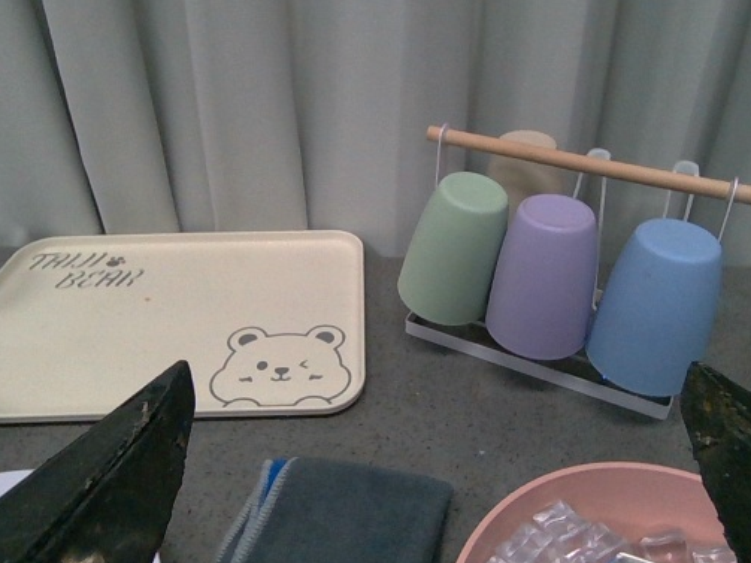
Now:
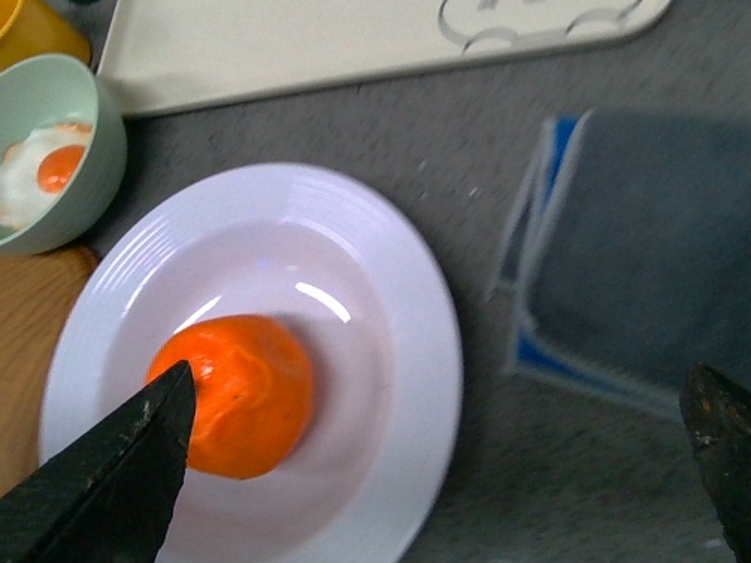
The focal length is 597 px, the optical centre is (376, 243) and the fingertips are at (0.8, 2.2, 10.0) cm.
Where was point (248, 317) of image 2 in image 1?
out of view
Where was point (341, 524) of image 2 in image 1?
out of view
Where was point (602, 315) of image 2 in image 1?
out of view
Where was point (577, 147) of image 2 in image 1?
[282, 479]
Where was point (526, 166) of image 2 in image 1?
[248, 495]
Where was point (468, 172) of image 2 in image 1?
[205, 496]
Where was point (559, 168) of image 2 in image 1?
[268, 493]
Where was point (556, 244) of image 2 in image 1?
[257, 552]
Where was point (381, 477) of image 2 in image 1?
out of view
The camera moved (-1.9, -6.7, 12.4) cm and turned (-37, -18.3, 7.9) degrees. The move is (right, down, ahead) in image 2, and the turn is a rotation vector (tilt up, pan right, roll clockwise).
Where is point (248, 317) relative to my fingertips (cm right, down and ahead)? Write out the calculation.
Match in image 1: out of view, so can't triangulate
Depth ~ 27.5 cm
Right of the camera = (x - centre x) * depth / focal length = (248 - 376) * 27.5 / 597 = -5.9 cm
Down from the camera = (y - centre y) * depth / focal length = (317 - 243) * 27.5 / 597 = 3.4 cm
Offset = (right, down, depth) - fingertips = (-5.9, 3.4, 27.5) - (0.8, 2.2, 10.0) = (-6.7, 1.2, 17.5) cm
Would the fingertips close on that exact spot? no
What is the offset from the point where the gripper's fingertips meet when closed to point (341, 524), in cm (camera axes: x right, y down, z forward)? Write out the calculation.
Match in image 1: out of view, so can't triangulate
Depth ~ 24.1 cm
Right of the camera ~ -1.5 cm
Down from the camera ~ 11.5 cm
Offset = (right, down, depth) - fingertips = (-1.5, 11.5, 24.1) - (0.8, 2.2, 10.0) = (-2.3, 9.3, 14.1) cm
Would the fingertips close on that exact spot? no
